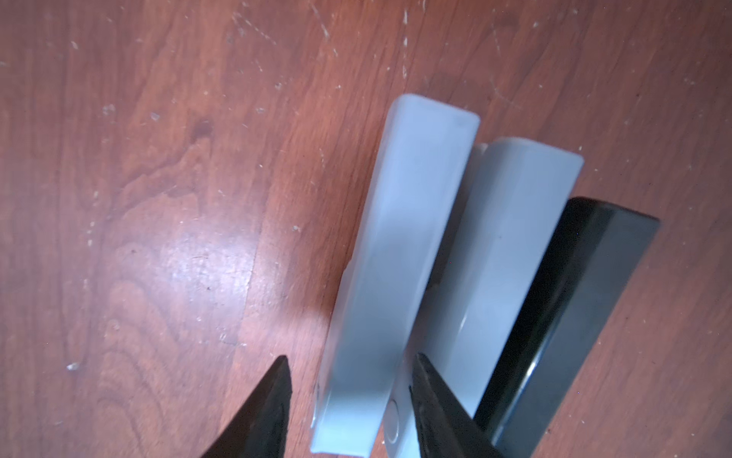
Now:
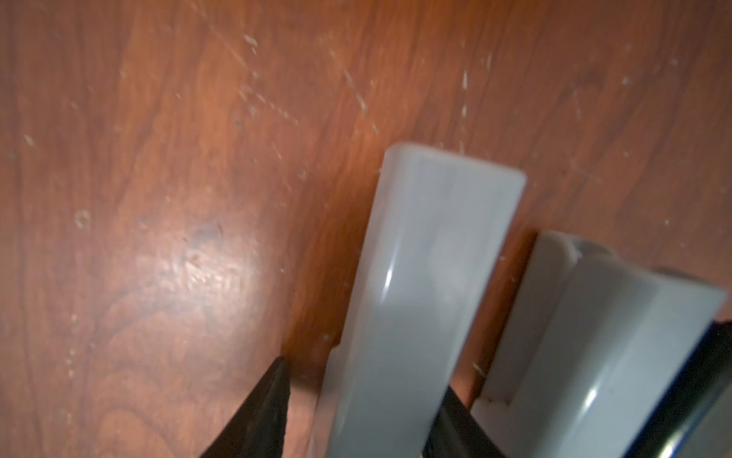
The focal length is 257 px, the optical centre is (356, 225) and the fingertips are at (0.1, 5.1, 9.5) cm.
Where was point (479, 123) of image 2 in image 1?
[418, 52]
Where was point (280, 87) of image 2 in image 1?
[263, 15]
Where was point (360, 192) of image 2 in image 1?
[323, 103]
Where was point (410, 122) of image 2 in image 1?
[363, 48]
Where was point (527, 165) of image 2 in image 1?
[459, 91]
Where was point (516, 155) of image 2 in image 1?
[448, 81]
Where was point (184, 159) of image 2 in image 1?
[188, 67]
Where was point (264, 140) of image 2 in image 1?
[249, 56]
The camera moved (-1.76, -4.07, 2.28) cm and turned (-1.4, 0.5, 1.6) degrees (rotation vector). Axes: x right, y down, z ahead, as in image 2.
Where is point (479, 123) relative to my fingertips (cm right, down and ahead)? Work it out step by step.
Match in image 1: (418, 52)
Lens distortion: small, but non-square pixels can throw off triangulation
Depth: about 8.6 cm
Right of the camera: about 4.1 cm
Down from the camera: about -3.2 cm
Offset = (right, down, depth) - fingertips = (4.1, -3.2, 8.6) - (0.1, 5.1, 9.5) = (4.0, -8.3, -0.9) cm
Would closing now pinch that exact spot? no
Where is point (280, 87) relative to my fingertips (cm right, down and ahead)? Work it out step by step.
Match in image 1: (263, 15)
Lens distortion: small, but non-square pixels can throw off triangulation
Depth: about 7.6 cm
Right of the camera: about -2.2 cm
Down from the camera: about -3.8 cm
Offset = (right, down, depth) - fingertips = (-2.2, -3.8, 7.6) - (0.1, 5.1, 9.5) = (-2.3, -8.9, -1.9) cm
Would closing now pinch that exact spot? no
